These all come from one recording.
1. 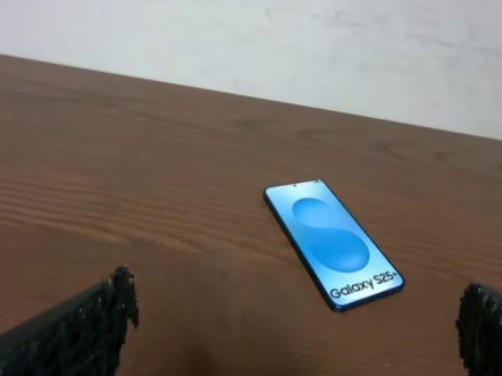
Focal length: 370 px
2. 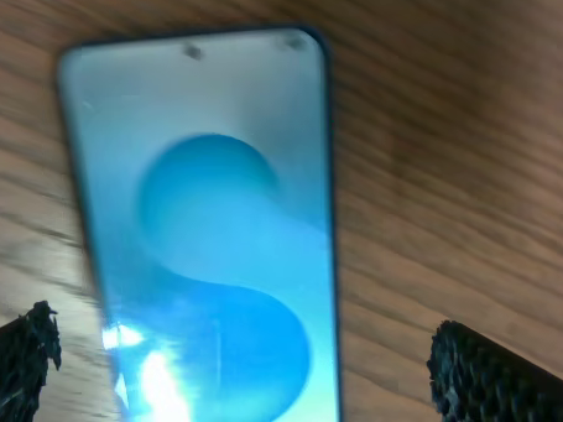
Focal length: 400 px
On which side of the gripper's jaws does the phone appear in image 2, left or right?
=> left
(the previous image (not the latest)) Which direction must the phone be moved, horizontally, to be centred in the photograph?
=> left
